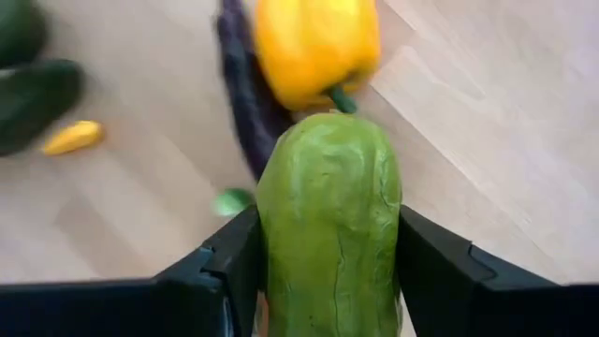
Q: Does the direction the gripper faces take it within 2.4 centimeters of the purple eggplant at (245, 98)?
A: no
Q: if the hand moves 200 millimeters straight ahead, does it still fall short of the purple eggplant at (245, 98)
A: no
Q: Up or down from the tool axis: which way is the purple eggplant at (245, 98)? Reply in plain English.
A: For pointing at the purple eggplant at (245, 98), the required vertical shift in the gripper's frame is up.
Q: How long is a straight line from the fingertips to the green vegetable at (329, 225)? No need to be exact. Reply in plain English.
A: Measured at the fingertips, my distance to the green vegetable at (329, 225) is 3 centimeters.
